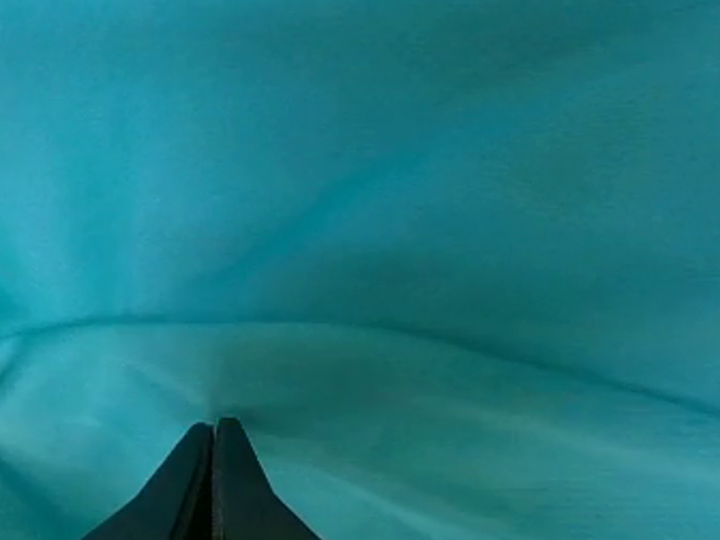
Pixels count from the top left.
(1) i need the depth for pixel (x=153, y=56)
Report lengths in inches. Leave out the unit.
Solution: 5.4
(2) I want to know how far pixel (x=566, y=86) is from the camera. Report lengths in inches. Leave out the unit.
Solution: 4.6
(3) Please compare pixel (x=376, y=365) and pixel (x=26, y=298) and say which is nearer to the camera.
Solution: pixel (x=376, y=365)
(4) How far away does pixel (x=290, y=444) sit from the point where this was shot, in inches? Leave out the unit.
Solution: 6.1
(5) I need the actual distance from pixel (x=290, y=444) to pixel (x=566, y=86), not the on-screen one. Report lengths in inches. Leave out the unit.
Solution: 3.1
